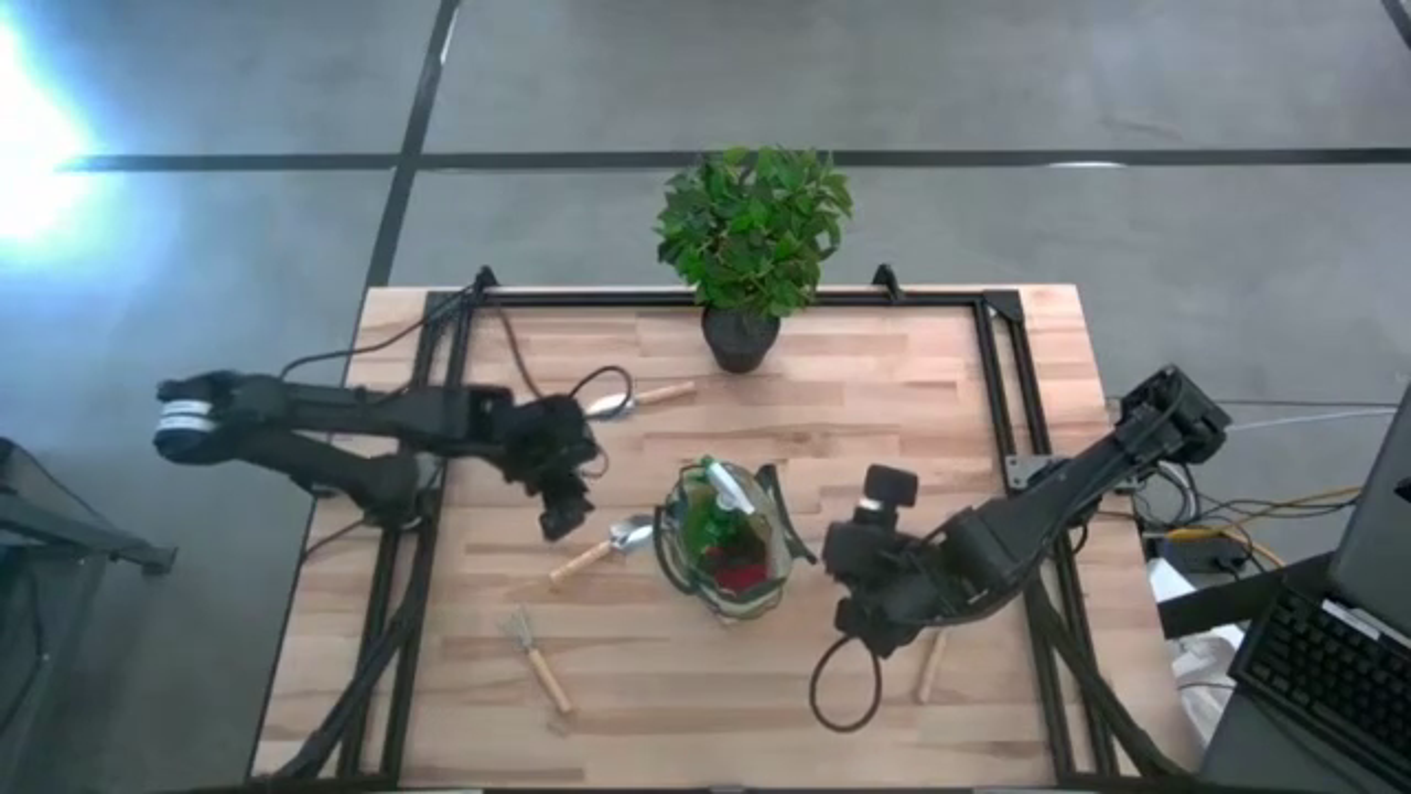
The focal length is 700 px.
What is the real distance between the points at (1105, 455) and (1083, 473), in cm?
2.5
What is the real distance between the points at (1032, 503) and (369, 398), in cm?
65.4
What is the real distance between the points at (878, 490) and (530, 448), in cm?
39.1
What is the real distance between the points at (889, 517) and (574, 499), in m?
0.37
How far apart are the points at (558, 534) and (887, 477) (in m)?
0.39
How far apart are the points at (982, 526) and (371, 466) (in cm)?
72.0
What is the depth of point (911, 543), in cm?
71.9
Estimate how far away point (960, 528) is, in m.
0.62
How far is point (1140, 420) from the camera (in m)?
0.62
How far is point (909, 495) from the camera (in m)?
0.78
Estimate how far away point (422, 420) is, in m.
0.74
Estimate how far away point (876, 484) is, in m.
0.77
